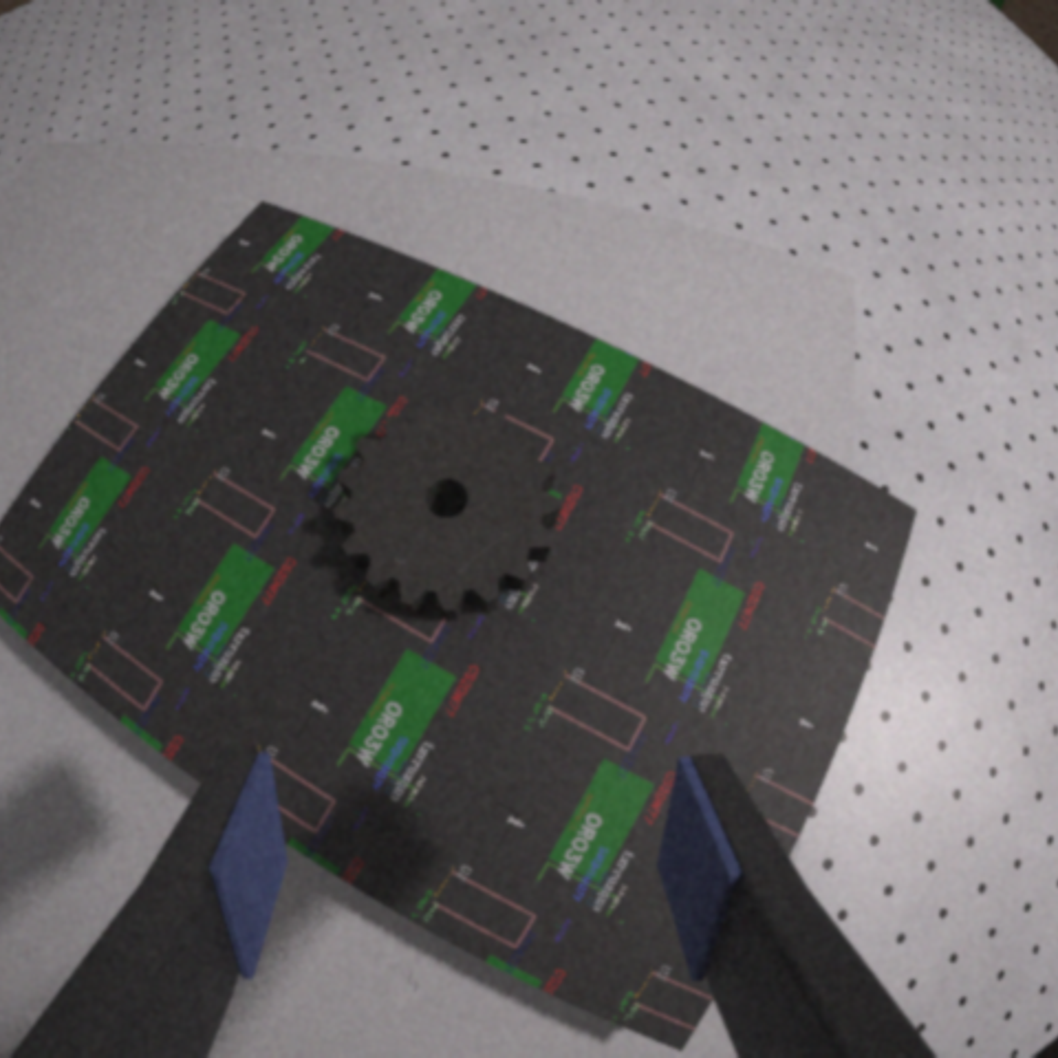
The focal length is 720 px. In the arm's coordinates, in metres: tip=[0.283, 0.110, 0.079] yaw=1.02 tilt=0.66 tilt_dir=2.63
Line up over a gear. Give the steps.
Gear: at (466, 541)
Spot straight below the gripper: (477, 806)
Offset right in the picture ≈ -0.003 m
Offset up in the picture ≈ 0.063 m
Picture right, in the arm's axes = (cos(yaw), sin(yaw)) = (cos(1.02), sin(1.02)) = (0.523, 0.852)
Picture up, in the arm's axes = (-sin(yaw), cos(yaw)) = (-0.852, 0.523)
Move = offset right × picture right + offset up × picture up = -0.003 × (0.523, 0.852) + 0.063 × (-0.852, 0.523) = (-0.055, 0.030) m
Goal = tip + move = (0.283, 0.110) + (-0.055, 0.030) = (0.228, 0.140) m
Length of the move = √((-0.055)² + 0.030²) = 0.063 m
Lined up before the move (within 0.02 m)? 0.063 ≥ 0.02, so no
